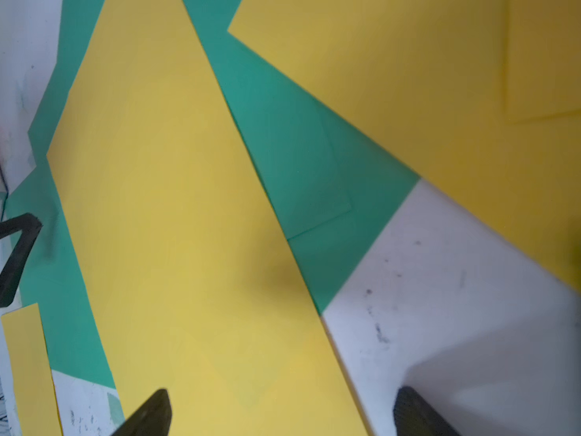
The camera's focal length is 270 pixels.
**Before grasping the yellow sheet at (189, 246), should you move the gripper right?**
No

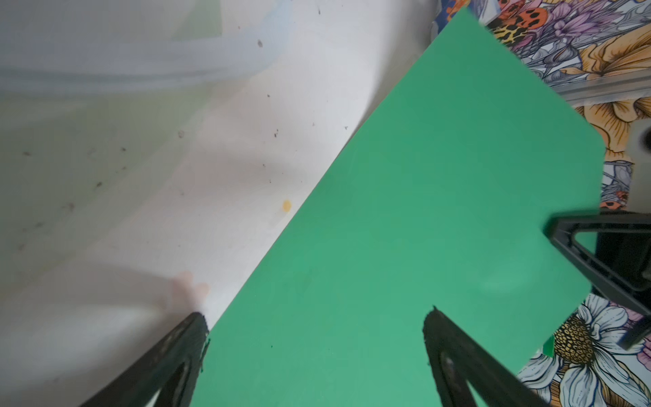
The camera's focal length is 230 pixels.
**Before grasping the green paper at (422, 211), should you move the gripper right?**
Yes

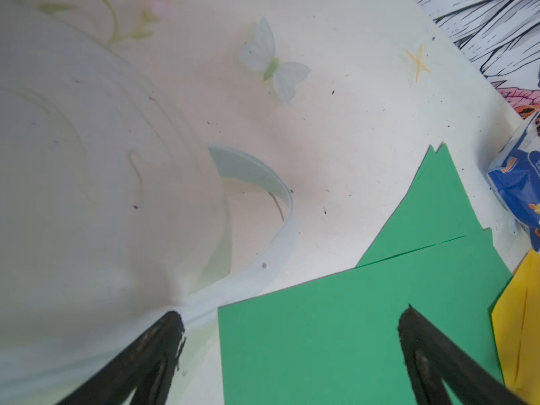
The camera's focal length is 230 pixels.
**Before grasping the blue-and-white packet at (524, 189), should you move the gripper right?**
Yes

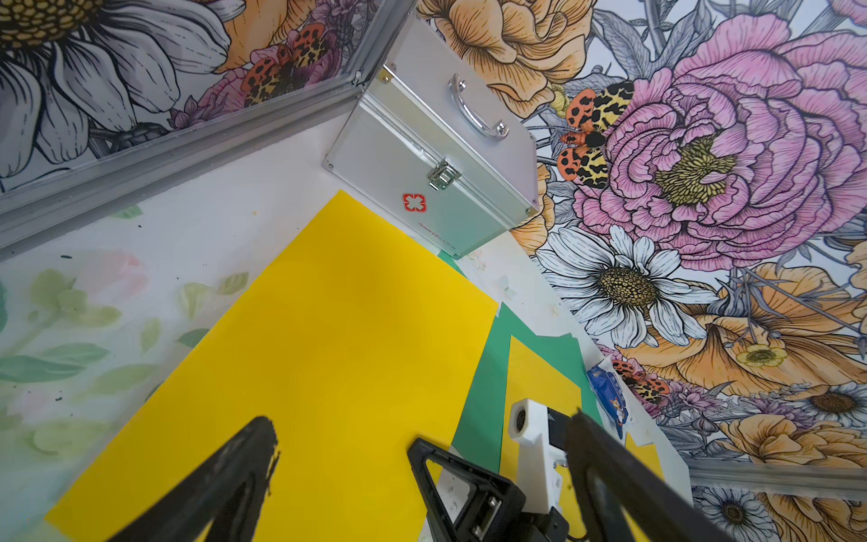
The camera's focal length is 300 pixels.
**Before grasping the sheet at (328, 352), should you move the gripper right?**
No

